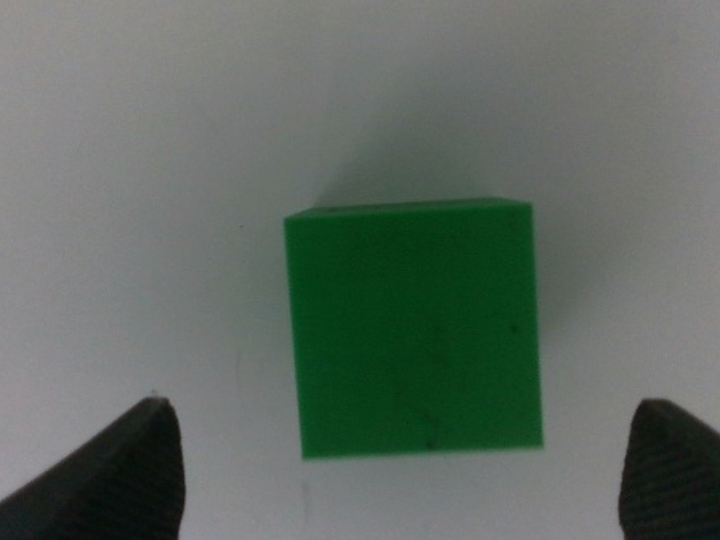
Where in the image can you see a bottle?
I can't tell, because I don't see any bottle.
